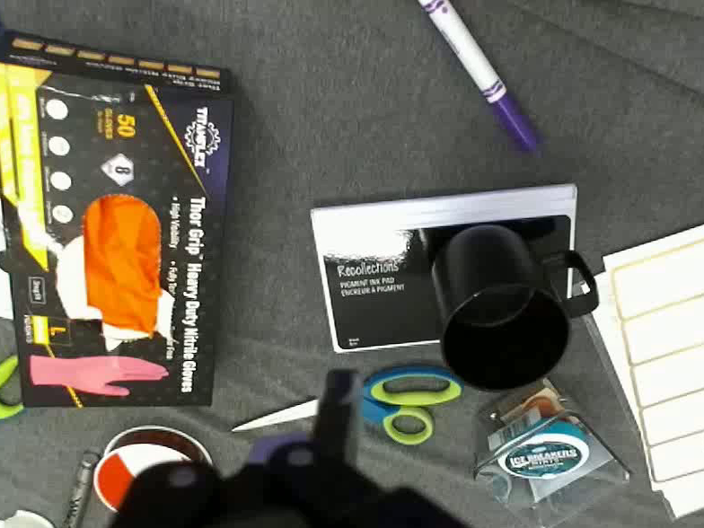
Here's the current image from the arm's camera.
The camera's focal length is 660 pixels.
- Treated as a south-up map, would the floppy bright orange rubbery glove at (119, 221) lie to the north of the black mug at (503, 308)?
= no
- Tallying items from right to left across the image, does the black mug at (503, 308) get tallied before the floppy bright orange rubbery glove at (119, 221)?
= yes
- If the picture stays fixed, which way must the frame move to put the black mug at (503, 308) in the centre, left or right?
= right
